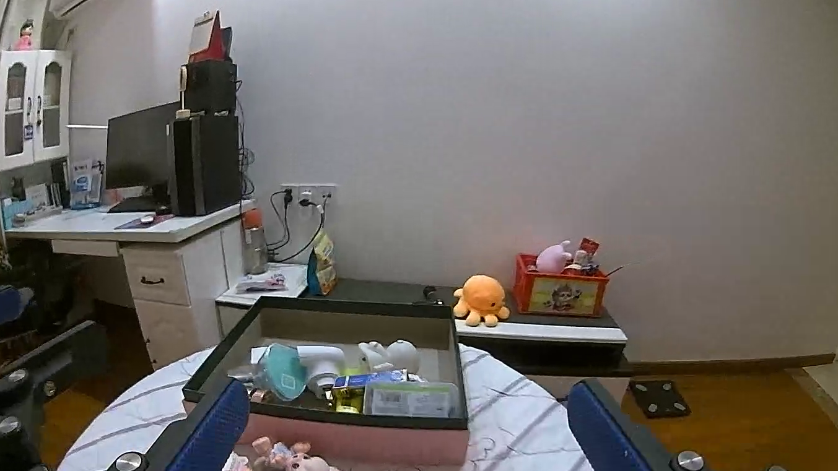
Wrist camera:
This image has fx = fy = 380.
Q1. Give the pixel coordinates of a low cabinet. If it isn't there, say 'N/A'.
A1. 537,332

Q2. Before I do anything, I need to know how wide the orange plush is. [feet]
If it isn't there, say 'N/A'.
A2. 0.5 ft

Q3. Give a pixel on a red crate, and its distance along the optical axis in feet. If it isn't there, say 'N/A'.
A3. 562,289, 4.2 ft

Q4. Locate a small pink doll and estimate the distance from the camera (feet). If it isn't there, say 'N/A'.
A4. 299,468, 0.9 ft

